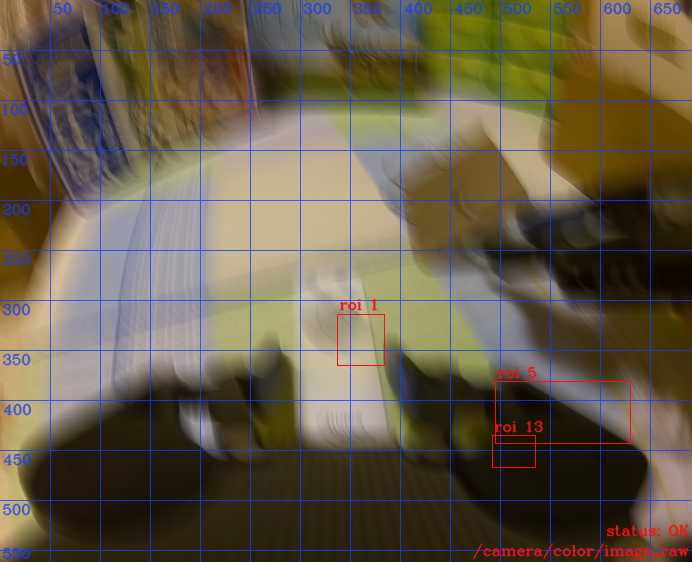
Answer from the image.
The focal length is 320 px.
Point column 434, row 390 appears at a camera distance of 8.7 cm.
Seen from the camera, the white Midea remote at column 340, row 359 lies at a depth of 14.9 cm.
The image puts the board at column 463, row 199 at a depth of 20.3 cm.
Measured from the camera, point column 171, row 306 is 19.8 cm away.
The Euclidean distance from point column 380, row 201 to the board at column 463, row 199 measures 7.6 cm.
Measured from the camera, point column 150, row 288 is 20.9 cm away.
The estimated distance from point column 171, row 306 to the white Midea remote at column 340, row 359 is 12.5 cm.
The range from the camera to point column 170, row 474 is 4.7 cm.
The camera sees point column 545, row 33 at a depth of 32.7 cm.
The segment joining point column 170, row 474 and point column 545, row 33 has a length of 62.8 cm.
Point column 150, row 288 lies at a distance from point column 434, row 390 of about 20.8 cm.
